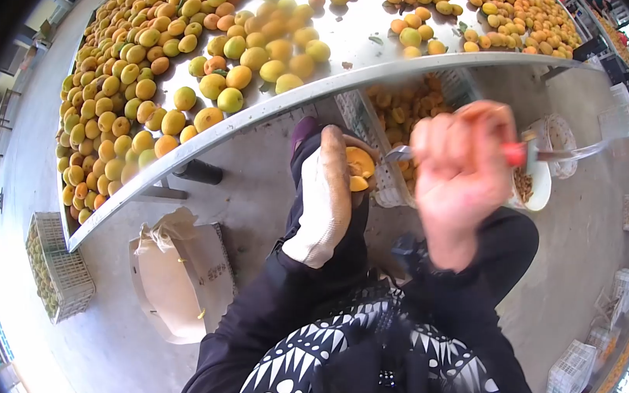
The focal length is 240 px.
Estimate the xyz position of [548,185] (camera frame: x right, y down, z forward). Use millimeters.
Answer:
(756, -67, 497)

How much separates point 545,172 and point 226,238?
111.6 centimetres

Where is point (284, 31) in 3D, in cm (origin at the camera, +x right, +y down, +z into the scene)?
(-6.2, -31.2, 36.9)

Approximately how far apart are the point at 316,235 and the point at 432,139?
0.475ft

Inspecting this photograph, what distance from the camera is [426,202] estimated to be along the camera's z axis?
0.191 m

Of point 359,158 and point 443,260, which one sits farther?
point 359,158

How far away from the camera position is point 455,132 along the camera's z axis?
15.0 cm

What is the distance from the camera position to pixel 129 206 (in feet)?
2.806

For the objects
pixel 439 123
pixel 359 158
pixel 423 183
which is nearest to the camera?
pixel 439 123

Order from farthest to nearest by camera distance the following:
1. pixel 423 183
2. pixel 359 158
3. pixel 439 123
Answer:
pixel 359 158 > pixel 423 183 > pixel 439 123

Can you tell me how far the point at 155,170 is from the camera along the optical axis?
32.6cm

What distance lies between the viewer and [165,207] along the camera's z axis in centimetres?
76.8

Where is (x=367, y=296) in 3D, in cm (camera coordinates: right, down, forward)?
(8.3, 15.6, 34.6)

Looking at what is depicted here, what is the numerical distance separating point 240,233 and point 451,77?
83.7 cm

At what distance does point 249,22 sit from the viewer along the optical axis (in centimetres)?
35.3

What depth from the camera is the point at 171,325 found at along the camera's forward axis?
0.504m

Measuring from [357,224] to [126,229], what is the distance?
0.984 metres

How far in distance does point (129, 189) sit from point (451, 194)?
0.461 m

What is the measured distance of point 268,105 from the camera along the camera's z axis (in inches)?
12.76

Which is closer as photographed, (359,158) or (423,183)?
(423,183)

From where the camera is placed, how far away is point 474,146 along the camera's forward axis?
13.5cm

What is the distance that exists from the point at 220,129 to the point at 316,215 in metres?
0.200
